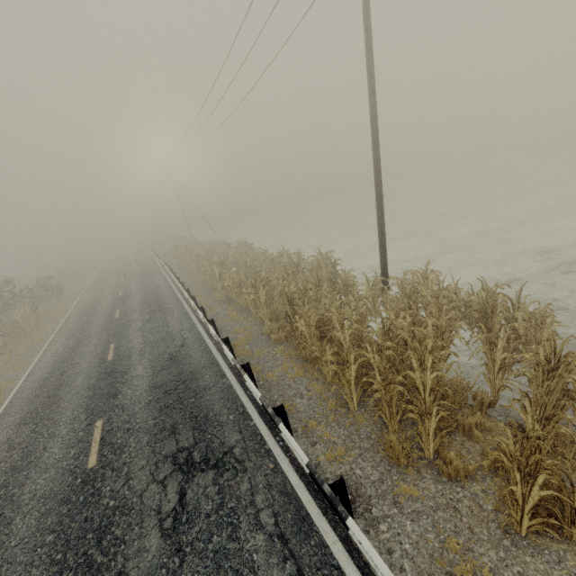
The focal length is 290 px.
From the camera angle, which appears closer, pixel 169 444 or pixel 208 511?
pixel 208 511

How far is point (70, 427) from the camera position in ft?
26.5

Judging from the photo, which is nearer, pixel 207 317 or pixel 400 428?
pixel 400 428

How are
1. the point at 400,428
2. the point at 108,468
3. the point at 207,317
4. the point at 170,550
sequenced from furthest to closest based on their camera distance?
the point at 207,317
the point at 108,468
the point at 400,428
the point at 170,550

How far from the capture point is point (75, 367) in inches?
463

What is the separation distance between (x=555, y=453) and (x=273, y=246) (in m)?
26.3

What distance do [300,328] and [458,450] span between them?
15.6 ft

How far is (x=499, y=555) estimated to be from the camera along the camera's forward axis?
377 centimetres

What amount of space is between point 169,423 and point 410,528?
18.7ft

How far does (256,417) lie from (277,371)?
73.9 inches

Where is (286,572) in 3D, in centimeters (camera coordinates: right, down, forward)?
(-2, 393, 397)

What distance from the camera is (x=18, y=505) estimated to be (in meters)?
6.07

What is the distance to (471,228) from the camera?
1894cm

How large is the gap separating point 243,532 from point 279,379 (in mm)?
3926

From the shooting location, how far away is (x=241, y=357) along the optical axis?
972 cm

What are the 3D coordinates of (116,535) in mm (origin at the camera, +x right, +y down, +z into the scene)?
(-2953, 4256, 4961)

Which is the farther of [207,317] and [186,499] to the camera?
[207,317]

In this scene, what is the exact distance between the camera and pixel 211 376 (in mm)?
8891

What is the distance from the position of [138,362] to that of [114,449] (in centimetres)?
435

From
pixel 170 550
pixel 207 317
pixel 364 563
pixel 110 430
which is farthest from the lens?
pixel 207 317

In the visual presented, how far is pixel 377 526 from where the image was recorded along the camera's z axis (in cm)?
438

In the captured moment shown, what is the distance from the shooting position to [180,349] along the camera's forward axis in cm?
1104

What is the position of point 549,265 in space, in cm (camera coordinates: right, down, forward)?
(1032, -87, 1137)
